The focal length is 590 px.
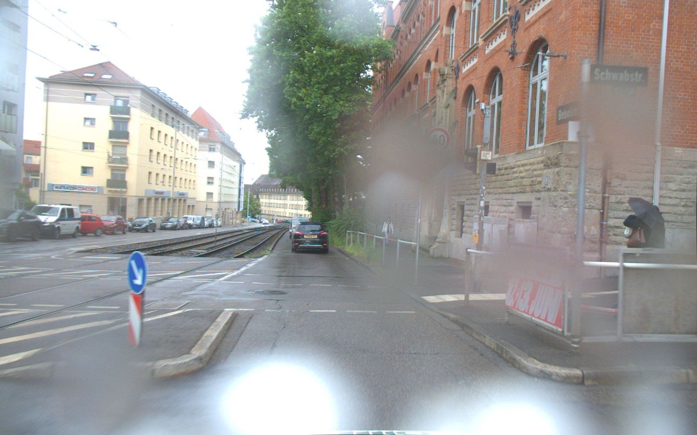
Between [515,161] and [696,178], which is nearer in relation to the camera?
[696,178]

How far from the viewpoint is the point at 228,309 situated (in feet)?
27.8

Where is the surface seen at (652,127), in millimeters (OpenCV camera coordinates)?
(7193, -1980, 14116)

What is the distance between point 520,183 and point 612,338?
35.6ft

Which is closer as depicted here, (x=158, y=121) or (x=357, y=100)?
(x=357, y=100)

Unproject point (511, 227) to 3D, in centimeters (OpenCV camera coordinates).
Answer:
(461, 39, 1721)

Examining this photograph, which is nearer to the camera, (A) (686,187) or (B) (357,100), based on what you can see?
(A) (686,187)

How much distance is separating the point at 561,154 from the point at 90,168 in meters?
66.4

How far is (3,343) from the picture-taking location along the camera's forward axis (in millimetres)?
6380

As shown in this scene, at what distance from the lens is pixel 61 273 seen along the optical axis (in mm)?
14231

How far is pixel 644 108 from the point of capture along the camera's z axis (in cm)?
1409

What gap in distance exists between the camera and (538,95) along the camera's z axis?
16.4 metres

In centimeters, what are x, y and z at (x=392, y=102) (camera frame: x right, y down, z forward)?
(332, -918, 5074)

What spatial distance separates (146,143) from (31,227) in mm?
42730

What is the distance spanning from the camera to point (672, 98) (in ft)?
46.3

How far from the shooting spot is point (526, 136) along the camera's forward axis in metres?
17.2

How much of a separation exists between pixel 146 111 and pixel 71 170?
1094cm

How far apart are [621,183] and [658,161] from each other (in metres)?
1.01

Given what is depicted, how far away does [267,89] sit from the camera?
128ft

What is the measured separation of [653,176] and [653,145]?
0.72 metres

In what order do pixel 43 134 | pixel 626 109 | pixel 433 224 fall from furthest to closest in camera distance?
pixel 43 134 → pixel 433 224 → pixel 626 109

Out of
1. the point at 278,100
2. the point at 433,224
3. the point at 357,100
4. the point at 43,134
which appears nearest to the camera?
the point at 433,224

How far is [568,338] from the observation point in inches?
255
